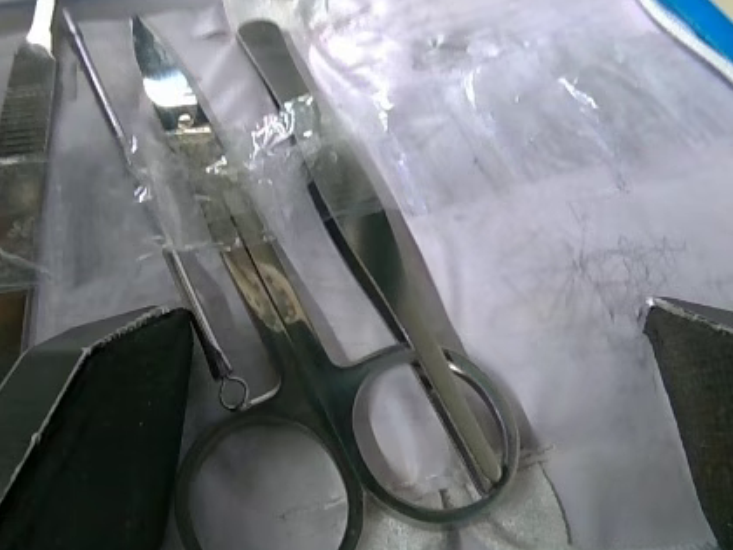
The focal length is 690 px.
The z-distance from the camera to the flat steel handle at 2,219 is 12.3 centimetres.
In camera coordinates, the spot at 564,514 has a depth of 9.1 centimetres.
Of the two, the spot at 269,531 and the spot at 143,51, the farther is the spot at 143,51.
